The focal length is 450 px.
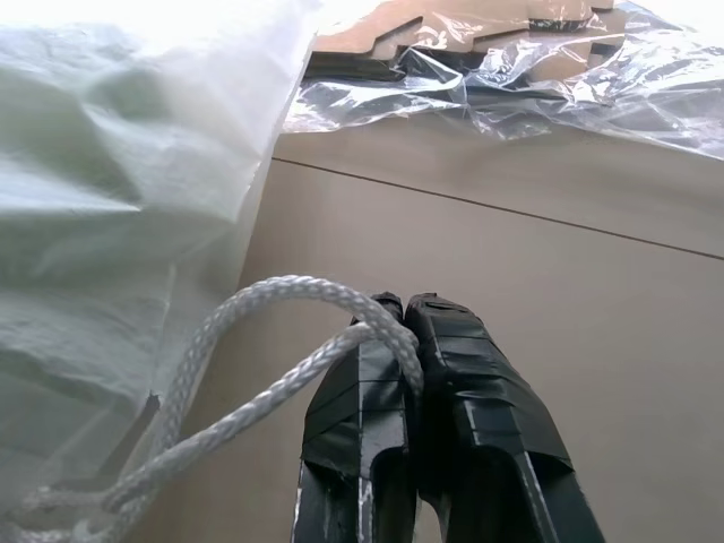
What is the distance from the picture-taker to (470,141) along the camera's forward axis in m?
0.248

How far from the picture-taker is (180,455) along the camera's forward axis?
0.232 feet

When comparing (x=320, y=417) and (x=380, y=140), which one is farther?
(x=380, y=140)

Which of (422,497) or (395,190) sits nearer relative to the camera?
(422,497)

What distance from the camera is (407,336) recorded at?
2.80 inches

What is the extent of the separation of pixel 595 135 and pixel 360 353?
0.775ft

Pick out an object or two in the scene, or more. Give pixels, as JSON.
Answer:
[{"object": "white cord", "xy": [284, 290]}]

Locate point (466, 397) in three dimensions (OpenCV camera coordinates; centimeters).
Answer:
(1.5, 1.7, 6.0)

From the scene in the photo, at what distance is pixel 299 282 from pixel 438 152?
190 mm

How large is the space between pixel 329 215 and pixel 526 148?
0.117m

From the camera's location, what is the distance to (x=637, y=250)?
0.209 m

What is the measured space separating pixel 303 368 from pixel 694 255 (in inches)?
8.52

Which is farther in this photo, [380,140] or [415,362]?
[380,140]

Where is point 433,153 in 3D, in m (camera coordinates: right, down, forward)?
(0.043, -0.064, 0.243)

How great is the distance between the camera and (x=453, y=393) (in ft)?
0.199

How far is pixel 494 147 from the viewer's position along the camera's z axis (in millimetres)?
245

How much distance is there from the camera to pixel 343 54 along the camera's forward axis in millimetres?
263

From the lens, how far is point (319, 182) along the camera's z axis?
230 mm
